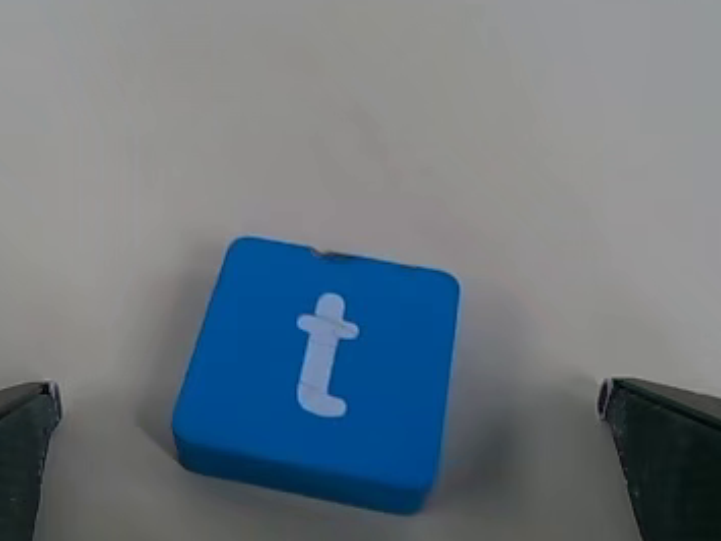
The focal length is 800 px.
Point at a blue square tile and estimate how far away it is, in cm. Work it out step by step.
Location: (313, 393)
Edges: (194, 349), (446, 397)
Span in pixels = √((446 - 194)² + (397 - 349)²) = 257 px
True span ≈ 3.1 cm
Depth = focal length × true span / span in pixels = 800 × 3.1 / 257 = 9.6 cm
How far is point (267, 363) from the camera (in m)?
0.10
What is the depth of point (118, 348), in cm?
11.1
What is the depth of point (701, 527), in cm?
7.9
